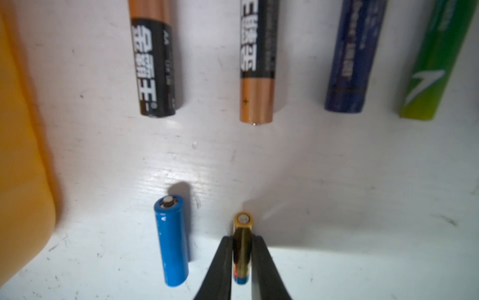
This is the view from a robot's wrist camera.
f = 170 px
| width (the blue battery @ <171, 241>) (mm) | 14 |
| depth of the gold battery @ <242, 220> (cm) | 9 |
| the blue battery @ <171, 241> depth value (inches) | 3 |
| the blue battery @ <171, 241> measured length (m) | 0.05 |
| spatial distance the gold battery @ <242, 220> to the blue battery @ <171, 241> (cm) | 4 |
